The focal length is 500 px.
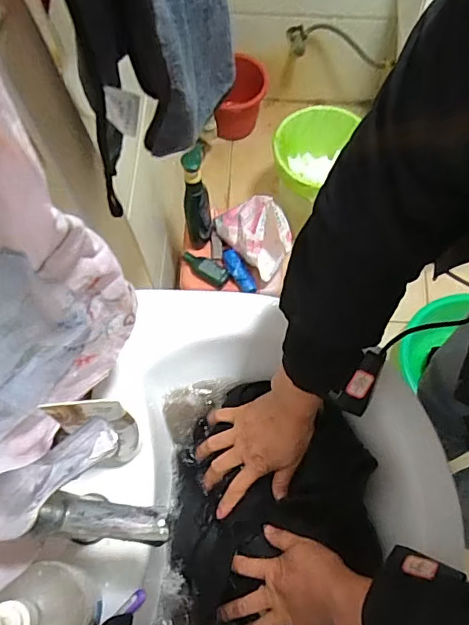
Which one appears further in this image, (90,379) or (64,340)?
(90,379)

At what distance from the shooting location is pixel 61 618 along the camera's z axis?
36.3cm

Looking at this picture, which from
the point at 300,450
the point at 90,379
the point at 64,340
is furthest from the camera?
the point at 300,450

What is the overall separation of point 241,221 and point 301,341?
71.1 cm

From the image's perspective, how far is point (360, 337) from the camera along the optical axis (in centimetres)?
45.1

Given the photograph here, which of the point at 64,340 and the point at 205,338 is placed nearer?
the point at 64,340

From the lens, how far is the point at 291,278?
0.456m

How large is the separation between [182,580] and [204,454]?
0.142 metres

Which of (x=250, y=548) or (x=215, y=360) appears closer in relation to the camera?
(x=250, y=548)

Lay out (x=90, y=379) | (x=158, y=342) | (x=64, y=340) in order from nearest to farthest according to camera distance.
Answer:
(x=64, y=340) < (x=90, y=379) < (x=158, y=342)

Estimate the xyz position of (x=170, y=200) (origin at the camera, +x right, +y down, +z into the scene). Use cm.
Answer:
(-14.4, -24.1, 117.9)

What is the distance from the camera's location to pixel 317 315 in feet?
1.463

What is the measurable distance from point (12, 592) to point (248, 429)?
0.283 m

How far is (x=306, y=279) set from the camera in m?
0.439

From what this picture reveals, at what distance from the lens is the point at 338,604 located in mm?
403

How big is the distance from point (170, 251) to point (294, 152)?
436mm

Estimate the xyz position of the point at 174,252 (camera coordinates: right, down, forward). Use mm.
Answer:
(-145, -134, 1267)

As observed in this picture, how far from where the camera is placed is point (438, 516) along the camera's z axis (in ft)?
1.595

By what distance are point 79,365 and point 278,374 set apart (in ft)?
0.692

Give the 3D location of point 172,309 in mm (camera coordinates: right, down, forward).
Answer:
(-71, 3, 594)

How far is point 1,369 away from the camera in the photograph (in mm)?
358

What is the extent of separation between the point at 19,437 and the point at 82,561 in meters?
0.147

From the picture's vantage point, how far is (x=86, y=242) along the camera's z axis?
0.353 m
